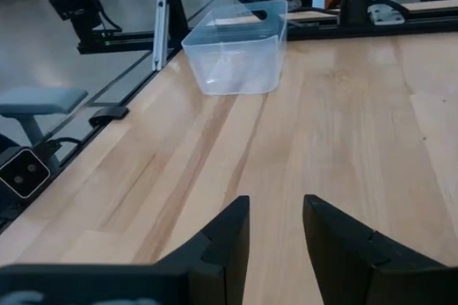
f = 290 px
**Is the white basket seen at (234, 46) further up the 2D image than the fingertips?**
yes

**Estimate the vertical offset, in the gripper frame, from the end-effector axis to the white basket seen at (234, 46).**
up: 6.4 centimetres

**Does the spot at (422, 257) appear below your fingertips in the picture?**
yes

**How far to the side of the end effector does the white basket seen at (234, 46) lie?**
left: 3.0 centimetres

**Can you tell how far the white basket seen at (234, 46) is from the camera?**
about 38.7 centimetres

